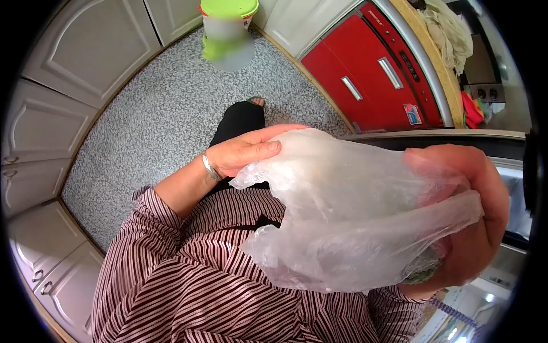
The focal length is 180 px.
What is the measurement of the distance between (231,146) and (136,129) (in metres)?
0.808

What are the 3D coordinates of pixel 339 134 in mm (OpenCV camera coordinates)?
(446, -246, 1039)

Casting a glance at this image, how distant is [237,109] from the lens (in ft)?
1.527

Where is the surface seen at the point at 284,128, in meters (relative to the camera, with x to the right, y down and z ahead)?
(0.024, -0.072, 0.282)

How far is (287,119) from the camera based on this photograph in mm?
936

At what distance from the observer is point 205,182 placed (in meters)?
0.290

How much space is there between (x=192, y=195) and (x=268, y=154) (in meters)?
0.157

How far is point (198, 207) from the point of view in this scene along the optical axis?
1.190 feet

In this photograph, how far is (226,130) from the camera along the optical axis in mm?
458

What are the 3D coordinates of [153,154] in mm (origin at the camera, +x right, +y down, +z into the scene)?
(-591, -95, 757)

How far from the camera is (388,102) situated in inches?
24.31

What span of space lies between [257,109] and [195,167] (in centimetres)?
30.6

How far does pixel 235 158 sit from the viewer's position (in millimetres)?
259

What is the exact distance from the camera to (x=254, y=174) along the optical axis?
0.231m

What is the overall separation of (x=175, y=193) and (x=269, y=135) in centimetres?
18.8

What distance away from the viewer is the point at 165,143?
77.3 centimetres
